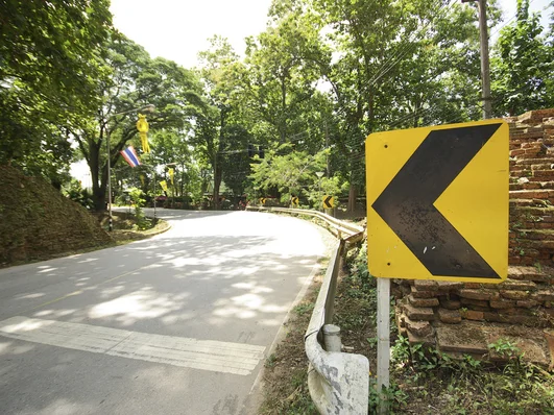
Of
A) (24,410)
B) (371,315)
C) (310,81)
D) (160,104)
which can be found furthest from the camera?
(310,81)

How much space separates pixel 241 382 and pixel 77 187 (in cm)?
2720

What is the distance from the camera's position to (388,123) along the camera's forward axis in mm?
22548

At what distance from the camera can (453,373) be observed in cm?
236

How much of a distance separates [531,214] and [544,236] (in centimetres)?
30

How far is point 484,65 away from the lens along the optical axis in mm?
11028

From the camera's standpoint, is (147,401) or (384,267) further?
(147,401)

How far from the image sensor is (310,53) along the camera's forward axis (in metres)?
23.6

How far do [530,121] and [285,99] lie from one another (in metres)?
29.4

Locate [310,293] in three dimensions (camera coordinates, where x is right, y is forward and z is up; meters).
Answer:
(0.53, 5.03, -1.40)

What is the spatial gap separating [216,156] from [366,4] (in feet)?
84.3

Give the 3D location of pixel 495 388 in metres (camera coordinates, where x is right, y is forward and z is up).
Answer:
(1.49, 2.17, -1.24)

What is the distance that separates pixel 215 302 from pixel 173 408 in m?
2.26

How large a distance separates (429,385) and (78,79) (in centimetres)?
780

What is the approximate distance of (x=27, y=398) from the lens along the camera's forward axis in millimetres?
2376

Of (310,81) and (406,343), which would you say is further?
(310,81)

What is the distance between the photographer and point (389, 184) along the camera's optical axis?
5.92ft

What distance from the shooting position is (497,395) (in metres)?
2.12

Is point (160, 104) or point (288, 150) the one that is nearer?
point (160, 104)

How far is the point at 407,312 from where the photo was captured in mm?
2882

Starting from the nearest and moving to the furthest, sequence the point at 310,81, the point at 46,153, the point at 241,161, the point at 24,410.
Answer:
the point at 24,410, the point at 46,153, the point at 310,81, the point at 241,161

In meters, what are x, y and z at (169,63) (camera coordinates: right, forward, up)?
(-7.96, 22.30, 10.66)

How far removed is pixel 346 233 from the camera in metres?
9.15
